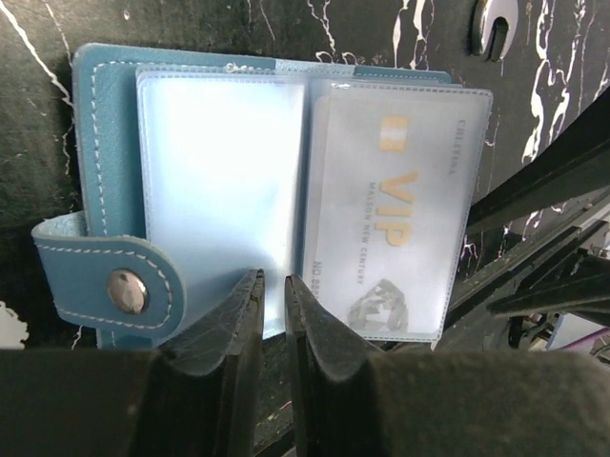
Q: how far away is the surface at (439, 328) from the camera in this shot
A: Maybe 16.2 centimetres.
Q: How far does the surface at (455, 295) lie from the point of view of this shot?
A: Around 28.4 centimetres.
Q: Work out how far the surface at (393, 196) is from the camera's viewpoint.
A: Depth: 14.3 centimetres.
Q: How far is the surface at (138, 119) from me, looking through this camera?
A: Its depth is about 10.1 centimetres.
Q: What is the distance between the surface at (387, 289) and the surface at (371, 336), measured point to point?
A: Roughly 2.1 centimetres in a straight line.
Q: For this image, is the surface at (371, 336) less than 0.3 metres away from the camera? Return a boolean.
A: True
